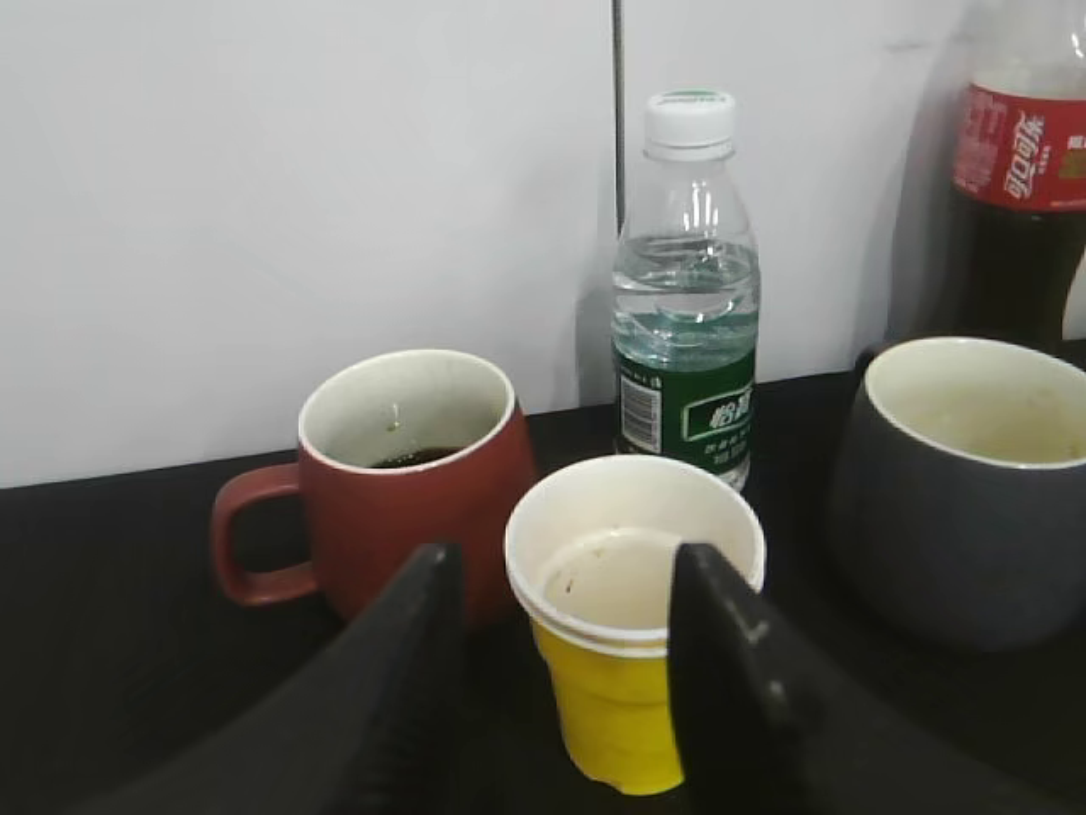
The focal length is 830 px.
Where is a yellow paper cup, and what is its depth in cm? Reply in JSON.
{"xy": [608, 666], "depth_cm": 21.4}
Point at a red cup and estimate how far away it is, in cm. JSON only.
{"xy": [404, 403], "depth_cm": 32.2}
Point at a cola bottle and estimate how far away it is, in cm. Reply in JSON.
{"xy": [1020, 157], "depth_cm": 33.0}
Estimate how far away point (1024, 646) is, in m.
0.279
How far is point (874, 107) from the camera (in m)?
0.378
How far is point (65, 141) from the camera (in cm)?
33.9
